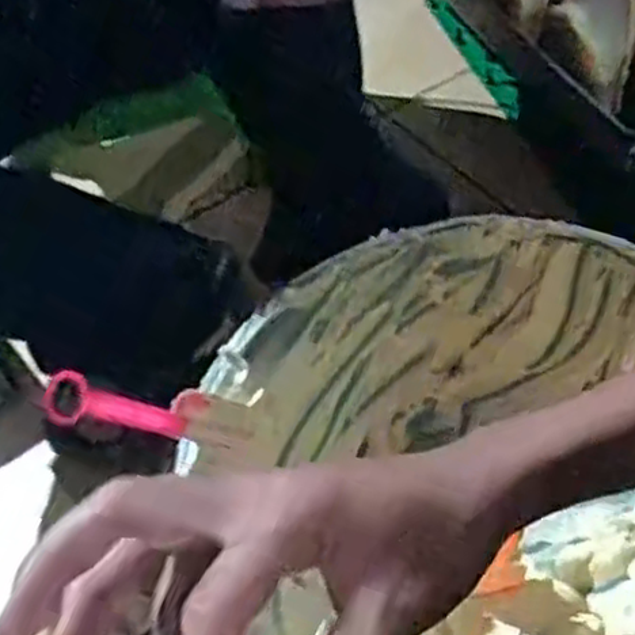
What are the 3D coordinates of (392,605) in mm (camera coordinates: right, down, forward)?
(25, 94, 281)

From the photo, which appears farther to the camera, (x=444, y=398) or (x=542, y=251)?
(x=444, y=398)

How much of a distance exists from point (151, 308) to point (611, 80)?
481 mm

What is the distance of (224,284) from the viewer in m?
0.880

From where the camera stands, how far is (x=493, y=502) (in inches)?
12.02

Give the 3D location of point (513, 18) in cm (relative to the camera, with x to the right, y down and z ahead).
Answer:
(19.1, -28.9, 84.4)

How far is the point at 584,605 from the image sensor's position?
24.31 inches

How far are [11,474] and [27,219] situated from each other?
23.5 centimetres

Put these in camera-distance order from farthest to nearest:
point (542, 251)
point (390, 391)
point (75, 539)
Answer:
point (390, 391)
point (542, 251)
point (75, 539)

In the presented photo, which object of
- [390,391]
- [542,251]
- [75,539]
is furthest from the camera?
[390,391]

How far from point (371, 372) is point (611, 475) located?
0.436 m

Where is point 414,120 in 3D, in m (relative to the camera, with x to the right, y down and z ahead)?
(0.119, -0.234, 1.056)

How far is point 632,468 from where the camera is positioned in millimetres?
335

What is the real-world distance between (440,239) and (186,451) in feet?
0.847

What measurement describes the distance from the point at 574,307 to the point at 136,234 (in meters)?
0.414

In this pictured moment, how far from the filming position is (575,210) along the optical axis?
3.362 feet

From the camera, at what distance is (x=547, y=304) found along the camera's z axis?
0.717 meters

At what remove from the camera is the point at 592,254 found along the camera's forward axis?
0.654m

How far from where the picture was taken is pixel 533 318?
0.726 meters

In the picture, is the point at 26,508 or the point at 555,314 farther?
the point at 26,508

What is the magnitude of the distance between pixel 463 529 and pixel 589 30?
23.23 inches

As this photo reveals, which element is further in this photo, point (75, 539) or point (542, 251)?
point (542, 251)

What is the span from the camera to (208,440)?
1.998ft
